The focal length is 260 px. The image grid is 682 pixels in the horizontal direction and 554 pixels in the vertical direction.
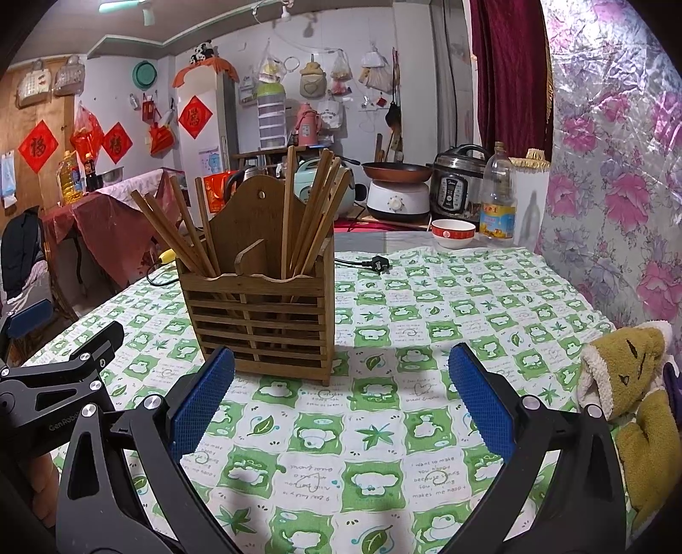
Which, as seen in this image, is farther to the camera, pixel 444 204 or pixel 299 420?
pixel 444 204

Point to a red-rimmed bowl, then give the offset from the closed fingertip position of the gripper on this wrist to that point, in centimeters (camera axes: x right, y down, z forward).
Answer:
(453, 232), offset (27.2, -13.3, 46.8)

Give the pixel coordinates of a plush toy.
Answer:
(631, 401)

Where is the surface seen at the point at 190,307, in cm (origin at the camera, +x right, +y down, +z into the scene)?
(-15.0, 3.4, 22.8)

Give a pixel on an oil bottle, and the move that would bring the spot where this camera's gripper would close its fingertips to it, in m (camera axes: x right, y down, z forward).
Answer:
[498, 200], offset (0.418, -0.229, 0.467)

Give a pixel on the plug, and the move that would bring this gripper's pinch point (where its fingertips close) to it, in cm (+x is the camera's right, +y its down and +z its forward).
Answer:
(380,264), offset (7.2, -5.1, 36.6)

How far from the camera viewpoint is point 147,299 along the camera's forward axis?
408 mm

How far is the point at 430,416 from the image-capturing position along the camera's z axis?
7.70 inches

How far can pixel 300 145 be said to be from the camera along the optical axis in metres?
1.931

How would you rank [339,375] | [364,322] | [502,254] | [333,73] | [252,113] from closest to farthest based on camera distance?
[339,375] → [364,322] → [502,254] → [333,73] → [252,113]

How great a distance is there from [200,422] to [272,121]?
226.7cm

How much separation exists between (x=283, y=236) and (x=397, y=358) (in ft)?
0.575

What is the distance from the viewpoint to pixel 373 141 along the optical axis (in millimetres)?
2173

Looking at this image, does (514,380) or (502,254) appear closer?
(514,380)

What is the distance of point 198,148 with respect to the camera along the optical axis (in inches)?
80.60

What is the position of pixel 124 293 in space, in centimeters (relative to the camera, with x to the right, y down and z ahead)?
(-48.1, 4.7, 43.4)

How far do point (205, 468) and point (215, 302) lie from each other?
15.0cm

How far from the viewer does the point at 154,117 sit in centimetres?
198.3

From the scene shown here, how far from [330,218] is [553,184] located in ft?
2.064

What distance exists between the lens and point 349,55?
1772 millimetres

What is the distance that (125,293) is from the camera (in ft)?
1.421

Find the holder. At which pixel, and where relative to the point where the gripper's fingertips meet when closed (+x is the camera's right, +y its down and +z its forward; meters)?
(260, 320), offset (-0.073, 0.006, 0.095)
